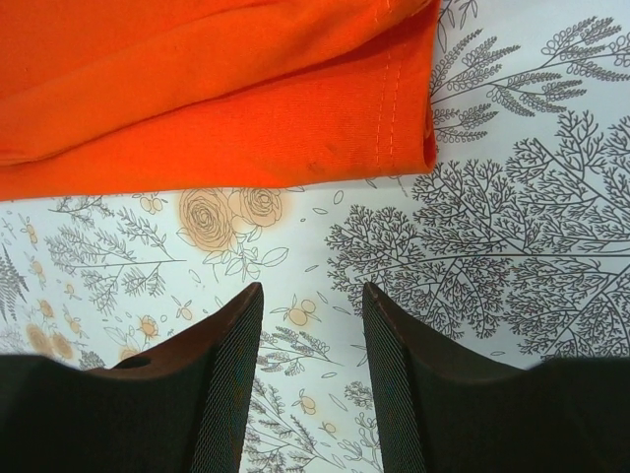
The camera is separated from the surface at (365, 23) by 12.3 centimetres.
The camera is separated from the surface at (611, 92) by 12.3 centimetres.
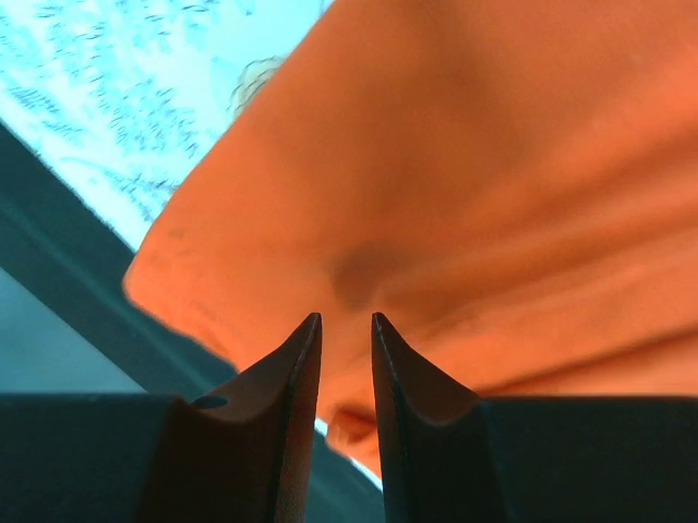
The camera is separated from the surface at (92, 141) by 17.0 centimetres.
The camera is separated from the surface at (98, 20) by 13.5 centimetres.
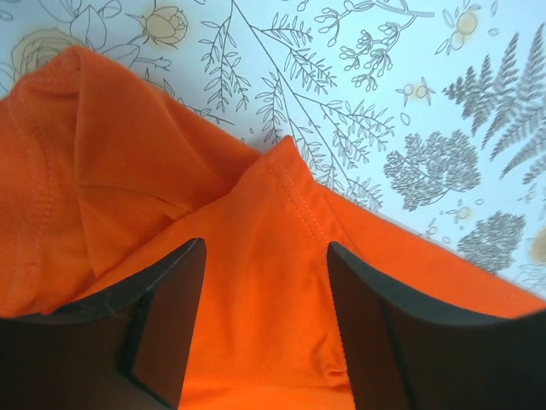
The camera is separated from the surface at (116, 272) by 18.1 centimetres.
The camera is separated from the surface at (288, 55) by 17.5 centimetres.
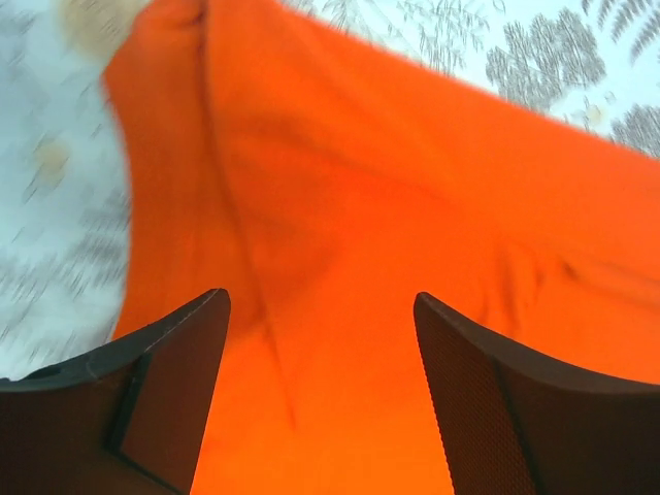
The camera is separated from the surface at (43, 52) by 17.3 centimetres.
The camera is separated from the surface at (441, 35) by 20.7 centimetres.
